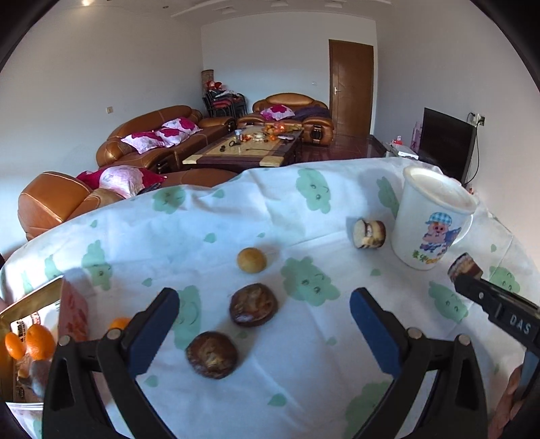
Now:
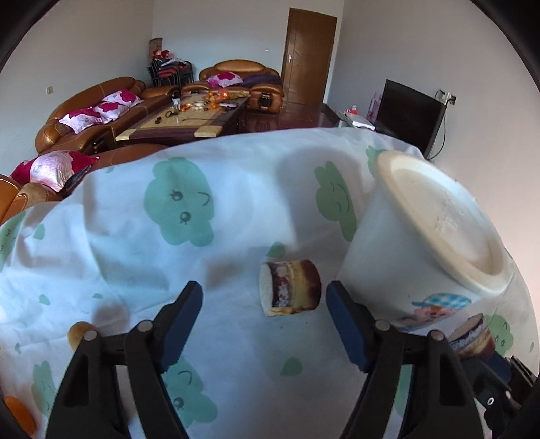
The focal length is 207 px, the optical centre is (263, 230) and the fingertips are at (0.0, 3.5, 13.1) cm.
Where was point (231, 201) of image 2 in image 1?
[338, 192]
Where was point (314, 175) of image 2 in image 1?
[376, 183]
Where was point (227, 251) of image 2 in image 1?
[336, 218]
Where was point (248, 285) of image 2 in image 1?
[347, 236]
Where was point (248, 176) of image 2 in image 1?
[345, 180]
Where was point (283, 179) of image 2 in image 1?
[361, 184]
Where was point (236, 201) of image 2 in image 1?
[341, 192]
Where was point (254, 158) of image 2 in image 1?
[346, 172]
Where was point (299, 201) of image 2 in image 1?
[370, 196]
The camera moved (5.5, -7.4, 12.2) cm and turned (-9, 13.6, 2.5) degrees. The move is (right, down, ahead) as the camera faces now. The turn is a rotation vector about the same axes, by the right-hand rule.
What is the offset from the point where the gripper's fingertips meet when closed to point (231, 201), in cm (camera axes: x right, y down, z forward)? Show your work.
Match in image 1: (338, 192)
Lens distortion: too large to triangulate
Estimated depth ≈ 13.6 cm
Right of the camera = (x - centre x) × depth / focal length = (231 - 263) × 13.6 / 207 = -2.1 cm
Down from the camera = (y - centre y) × depth / focal length = (201 - 230) × 13.6 / 207 = -1.9 cm
Offset = (right, down, depth) - fingertips = (-2.1, -1.9, 13.6) - (0.0, 3.5, 13.1) = (-2.1, -5.4, 0.5) cm
Would the fingertips close on that exact spot? no
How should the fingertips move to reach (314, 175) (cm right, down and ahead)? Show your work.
Match in image 1: (376, 183)
Lens distortion: too large to triangulate
Estimated depth ≈ 15.9 cm
Right of the camera ≈ 4.1 cm
Down from the camera ≈ -4.5 cm
Offset = (right, down, depth) - fingertips = (4.1, -4.5, 15.9) - (0.0, 3.5, 13.1) = (4.1, -8.0, 2.8) cm
Would the fingertips close on that exact spot? no
